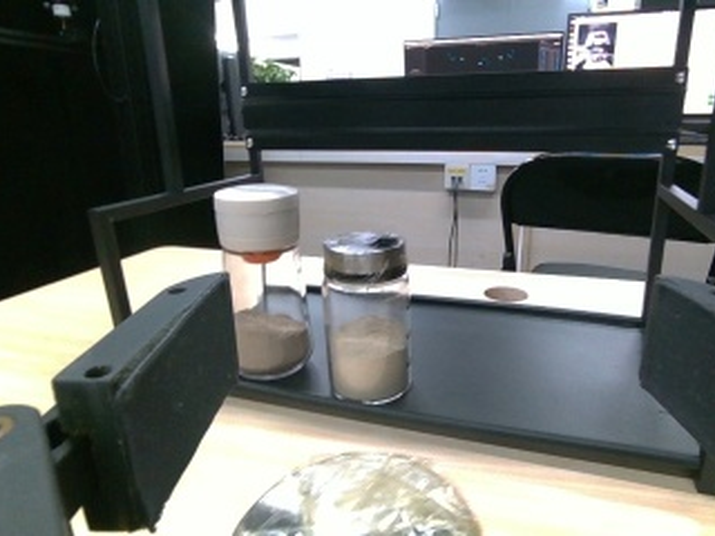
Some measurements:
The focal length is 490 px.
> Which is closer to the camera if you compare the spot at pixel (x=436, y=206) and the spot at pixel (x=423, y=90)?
the spot at pixel (x=423, y=90)
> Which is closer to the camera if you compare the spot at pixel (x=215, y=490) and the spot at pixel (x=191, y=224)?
the spot at pixel (x=215, y=490)
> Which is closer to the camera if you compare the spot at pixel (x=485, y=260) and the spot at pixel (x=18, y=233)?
the spot at pixel (x=18, y=233)
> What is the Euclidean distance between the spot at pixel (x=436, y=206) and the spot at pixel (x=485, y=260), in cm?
about 27 cm
